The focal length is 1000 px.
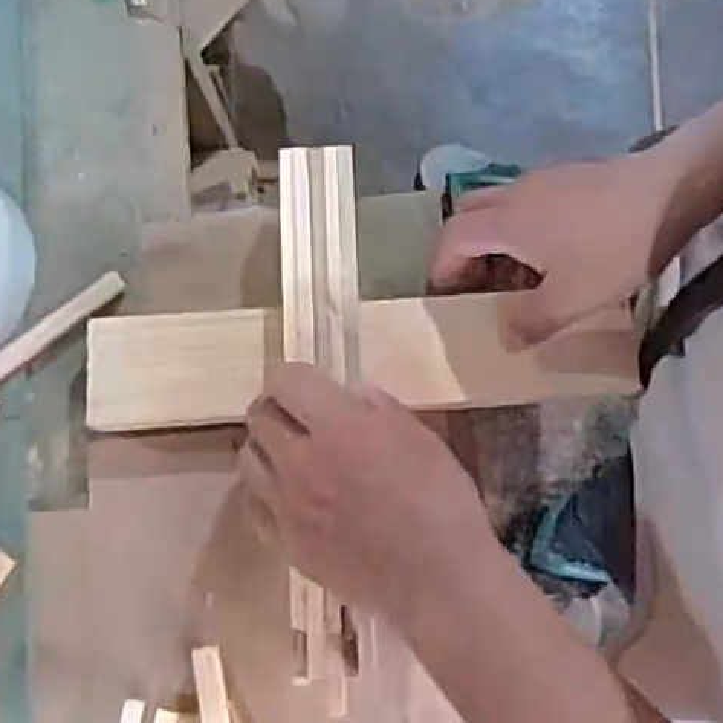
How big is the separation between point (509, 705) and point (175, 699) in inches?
8.67

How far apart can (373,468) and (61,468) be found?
219mm

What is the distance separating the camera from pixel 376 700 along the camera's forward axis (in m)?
0.58

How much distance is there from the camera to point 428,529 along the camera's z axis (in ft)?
1.53

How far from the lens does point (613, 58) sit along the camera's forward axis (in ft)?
4.74

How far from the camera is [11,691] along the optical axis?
1.891 feet

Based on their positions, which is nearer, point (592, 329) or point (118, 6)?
point (592, 329)

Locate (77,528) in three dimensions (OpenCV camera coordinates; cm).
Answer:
(-16.4, 9.2, 59.4)

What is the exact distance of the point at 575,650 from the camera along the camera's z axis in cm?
43.4

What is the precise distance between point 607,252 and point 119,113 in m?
0.33

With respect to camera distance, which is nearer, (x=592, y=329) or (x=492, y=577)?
(x=492, y=577)

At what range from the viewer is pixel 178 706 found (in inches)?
22.65

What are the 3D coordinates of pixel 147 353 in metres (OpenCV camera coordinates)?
(-0.123, -0.006, 0.576)

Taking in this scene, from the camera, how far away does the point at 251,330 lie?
0.58 meters

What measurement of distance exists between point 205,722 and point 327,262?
0.827ft

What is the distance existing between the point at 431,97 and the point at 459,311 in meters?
0.94

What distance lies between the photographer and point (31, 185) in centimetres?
62.8

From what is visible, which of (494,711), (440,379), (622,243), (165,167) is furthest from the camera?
(165,167)

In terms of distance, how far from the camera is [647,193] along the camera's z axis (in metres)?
0.49

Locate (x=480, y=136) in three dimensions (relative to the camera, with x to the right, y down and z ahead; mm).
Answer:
(174, -330, 1437)

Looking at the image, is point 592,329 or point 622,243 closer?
point 622,243

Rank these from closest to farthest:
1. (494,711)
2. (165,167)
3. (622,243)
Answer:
(494,711)
(622,243)
(165,167)

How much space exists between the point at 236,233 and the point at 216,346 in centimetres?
8.4
